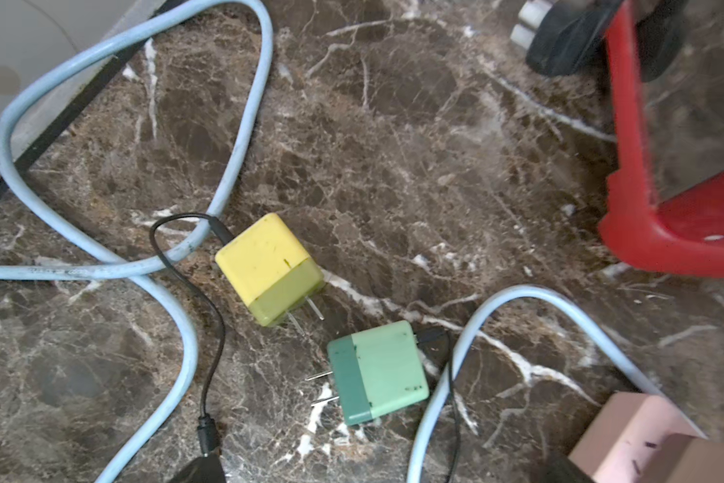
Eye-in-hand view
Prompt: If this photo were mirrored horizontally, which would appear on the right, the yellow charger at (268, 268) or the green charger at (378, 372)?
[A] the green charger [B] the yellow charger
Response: B

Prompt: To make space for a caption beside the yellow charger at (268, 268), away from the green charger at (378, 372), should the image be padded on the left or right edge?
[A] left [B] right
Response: A

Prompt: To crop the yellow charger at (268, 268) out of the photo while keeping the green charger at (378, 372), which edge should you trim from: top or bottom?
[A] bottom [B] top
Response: B

